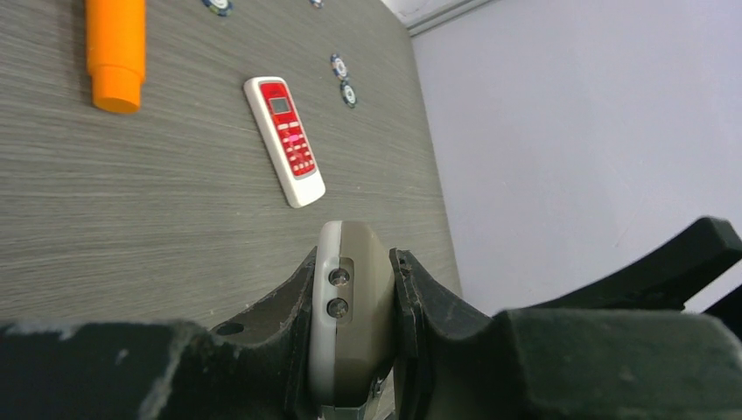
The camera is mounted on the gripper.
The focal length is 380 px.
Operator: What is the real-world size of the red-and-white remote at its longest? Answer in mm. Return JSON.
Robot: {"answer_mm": 131}
